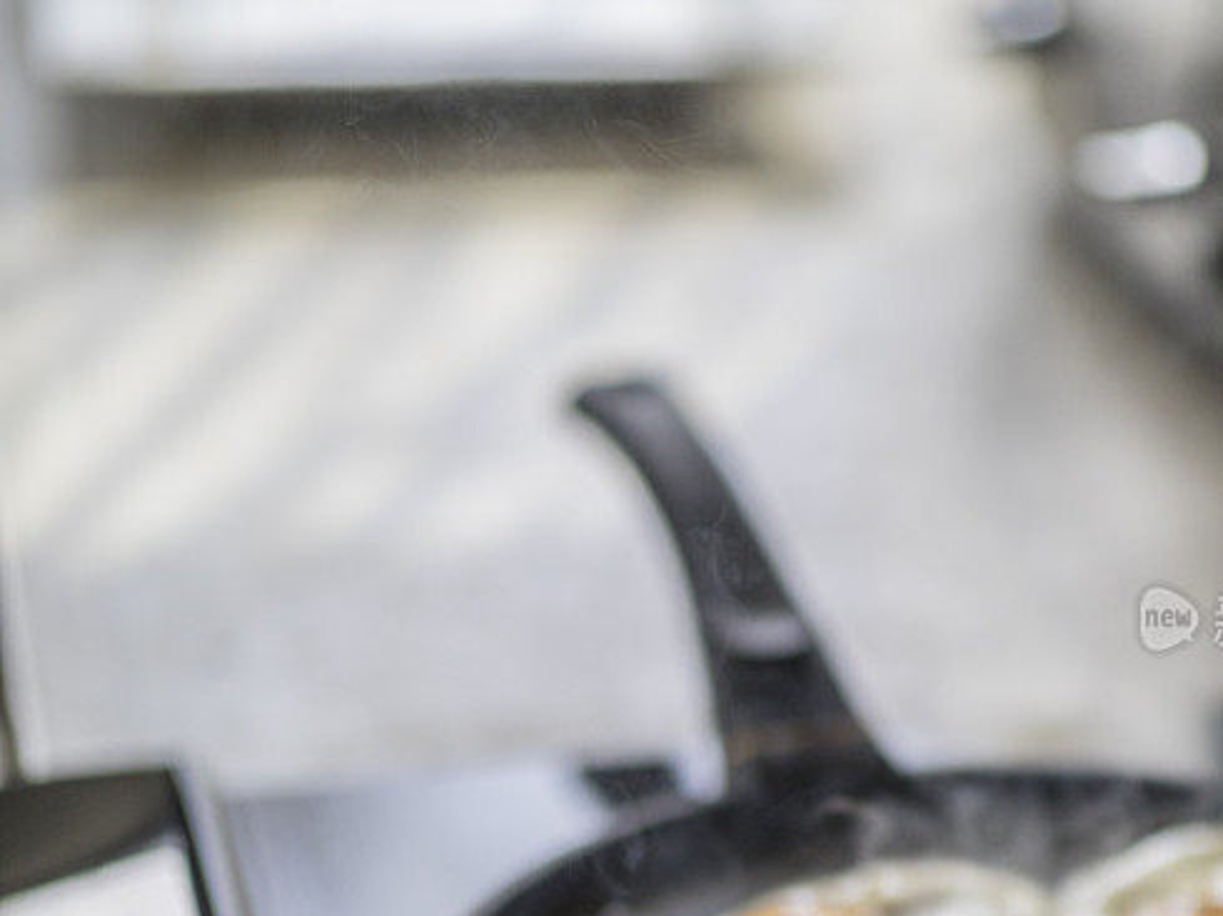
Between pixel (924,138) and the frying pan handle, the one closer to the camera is the frying pan handle.
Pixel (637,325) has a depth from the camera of 100.4 centimetres.
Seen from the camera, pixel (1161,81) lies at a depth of 82.4 centimetres.
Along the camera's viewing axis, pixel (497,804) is 75.9 centimetres out.
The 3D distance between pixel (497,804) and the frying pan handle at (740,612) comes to 7.5 centimetres.
